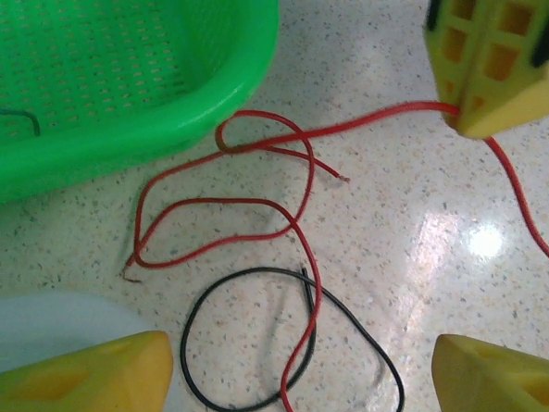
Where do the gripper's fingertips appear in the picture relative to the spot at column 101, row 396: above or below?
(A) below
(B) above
B
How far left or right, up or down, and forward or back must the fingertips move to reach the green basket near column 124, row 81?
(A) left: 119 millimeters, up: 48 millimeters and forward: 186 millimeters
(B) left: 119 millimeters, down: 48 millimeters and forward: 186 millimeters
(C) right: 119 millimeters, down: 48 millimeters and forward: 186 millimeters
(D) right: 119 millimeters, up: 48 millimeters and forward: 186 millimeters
A
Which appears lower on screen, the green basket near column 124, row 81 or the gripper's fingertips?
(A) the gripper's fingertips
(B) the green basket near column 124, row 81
A
